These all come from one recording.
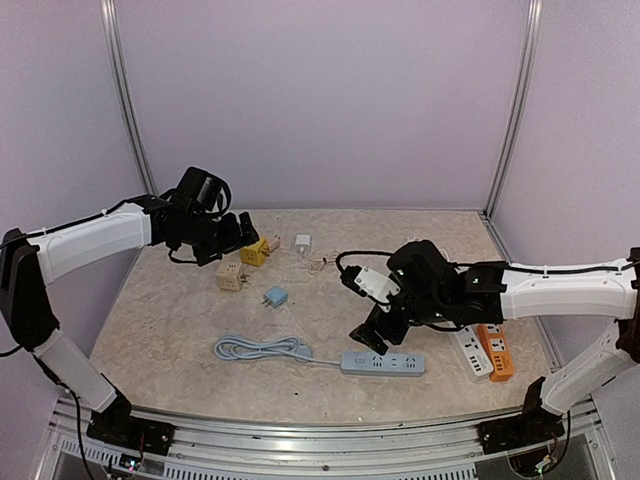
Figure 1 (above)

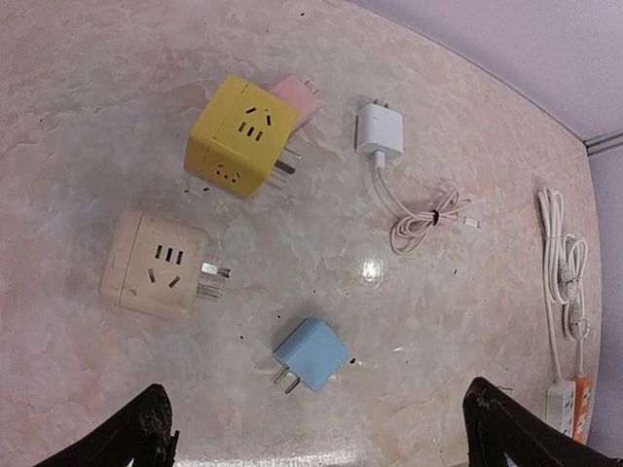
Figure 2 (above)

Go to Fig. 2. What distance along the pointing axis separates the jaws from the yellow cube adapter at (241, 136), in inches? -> 6.1in.
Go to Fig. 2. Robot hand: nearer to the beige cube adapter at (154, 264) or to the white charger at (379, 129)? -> The beige cube adapter.
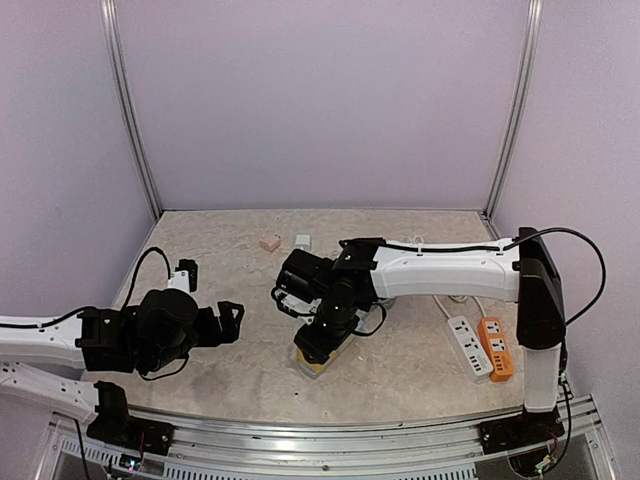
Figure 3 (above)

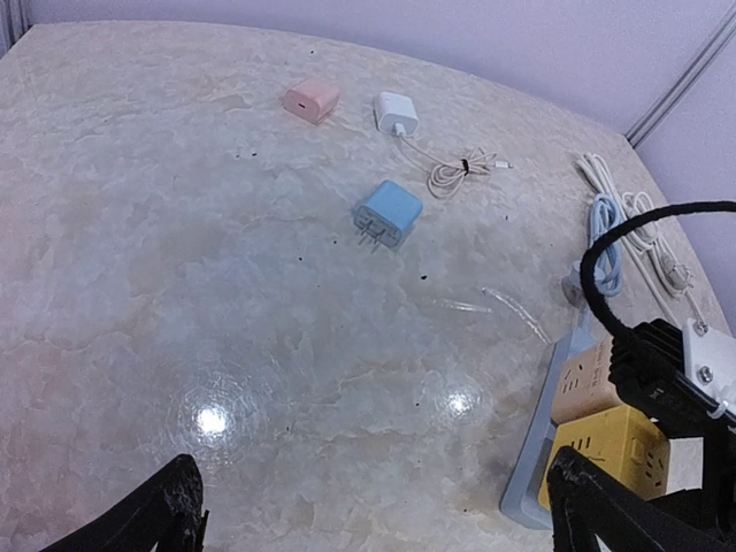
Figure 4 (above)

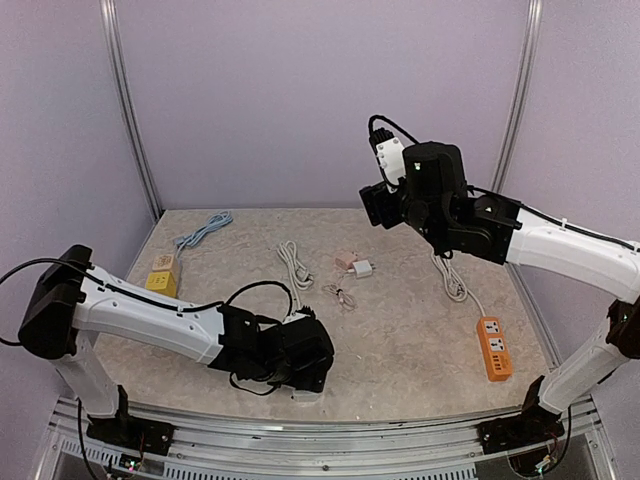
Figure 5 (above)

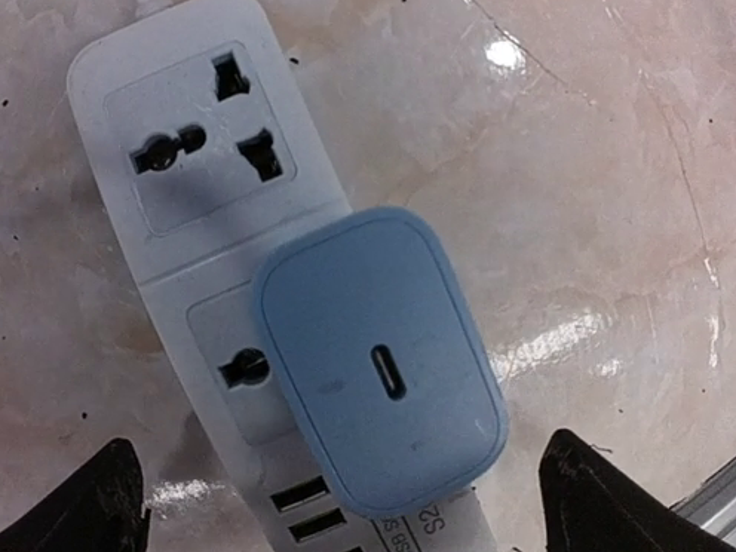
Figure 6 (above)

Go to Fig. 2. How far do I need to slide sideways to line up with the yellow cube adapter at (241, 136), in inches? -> 1.8in to the left.
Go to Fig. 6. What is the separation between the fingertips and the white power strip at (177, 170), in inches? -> 2.7in.
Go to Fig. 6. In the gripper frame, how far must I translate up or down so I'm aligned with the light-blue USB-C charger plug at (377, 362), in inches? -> 1.5in up.
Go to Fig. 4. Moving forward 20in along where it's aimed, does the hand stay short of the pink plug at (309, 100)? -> No.
